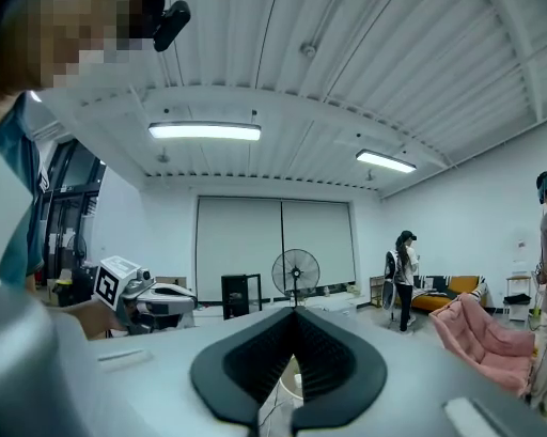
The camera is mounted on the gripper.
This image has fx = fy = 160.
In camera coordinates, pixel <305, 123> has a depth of 1.90 metres.
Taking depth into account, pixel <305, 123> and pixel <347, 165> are 1.35 metres apart.
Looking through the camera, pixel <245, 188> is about 3.38 metres away.
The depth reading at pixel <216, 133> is 1.59 metres.
